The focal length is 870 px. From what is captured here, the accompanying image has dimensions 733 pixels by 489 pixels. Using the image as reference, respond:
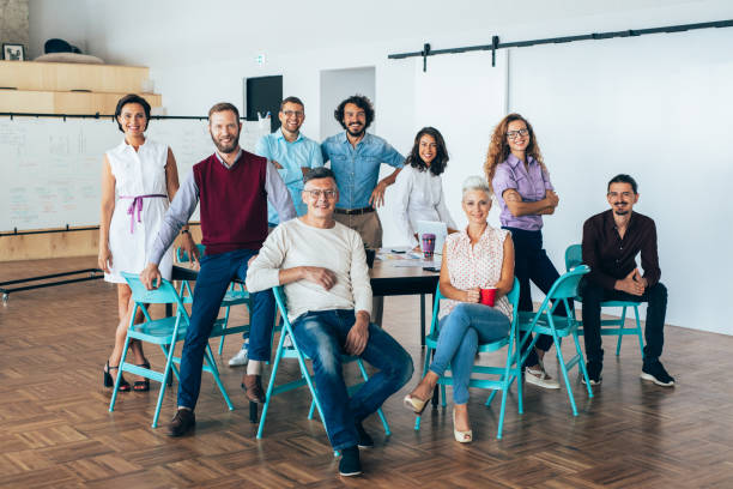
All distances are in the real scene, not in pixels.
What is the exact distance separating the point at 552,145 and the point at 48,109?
25.6 feet

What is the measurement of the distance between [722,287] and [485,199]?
3275mm

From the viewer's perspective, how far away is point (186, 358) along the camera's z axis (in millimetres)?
4402

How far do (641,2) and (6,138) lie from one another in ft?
21.5

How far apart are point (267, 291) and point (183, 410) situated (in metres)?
0.76

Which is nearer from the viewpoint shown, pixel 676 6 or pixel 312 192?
pixel 312 192

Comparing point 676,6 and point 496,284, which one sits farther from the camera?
point 676,6

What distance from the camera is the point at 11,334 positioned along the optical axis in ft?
22.3

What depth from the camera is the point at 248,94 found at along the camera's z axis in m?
12.0

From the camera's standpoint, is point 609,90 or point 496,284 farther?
point 609,90

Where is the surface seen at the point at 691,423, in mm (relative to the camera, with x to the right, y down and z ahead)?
(1726, 950, 4598)

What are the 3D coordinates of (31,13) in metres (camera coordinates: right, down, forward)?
(-5.63, -3.88, 14.57)

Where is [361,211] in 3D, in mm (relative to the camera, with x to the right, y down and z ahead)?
(-38, -233, 6137)

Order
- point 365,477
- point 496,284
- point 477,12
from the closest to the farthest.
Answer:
point 365,477 → point 496,284 → point 477,12

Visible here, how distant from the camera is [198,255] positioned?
5195mm

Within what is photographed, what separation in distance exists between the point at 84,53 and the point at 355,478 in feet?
41.5

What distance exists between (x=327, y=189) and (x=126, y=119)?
1.52 meters

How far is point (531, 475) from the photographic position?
384cm

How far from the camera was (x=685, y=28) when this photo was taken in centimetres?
685

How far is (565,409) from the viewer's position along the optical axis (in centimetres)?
485

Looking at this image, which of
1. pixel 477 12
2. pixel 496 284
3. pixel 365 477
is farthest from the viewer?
pixel 477 12

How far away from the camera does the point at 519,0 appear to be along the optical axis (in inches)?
313

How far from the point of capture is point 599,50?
754cm
